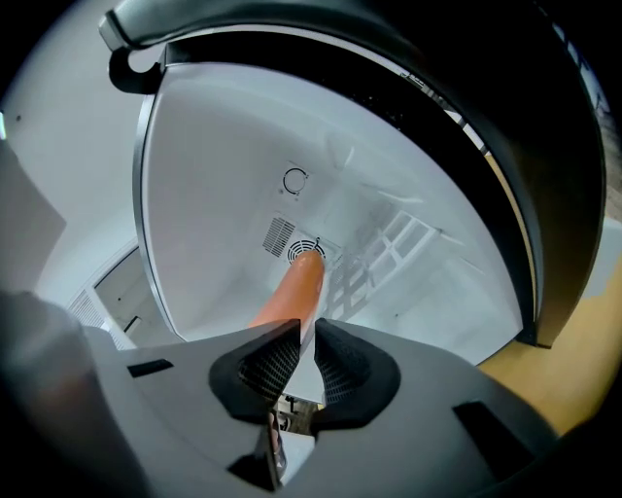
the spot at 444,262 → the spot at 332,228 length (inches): 9
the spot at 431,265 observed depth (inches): 10
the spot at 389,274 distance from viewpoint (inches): 4
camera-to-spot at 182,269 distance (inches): 6
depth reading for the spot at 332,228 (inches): 11
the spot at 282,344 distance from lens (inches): 3
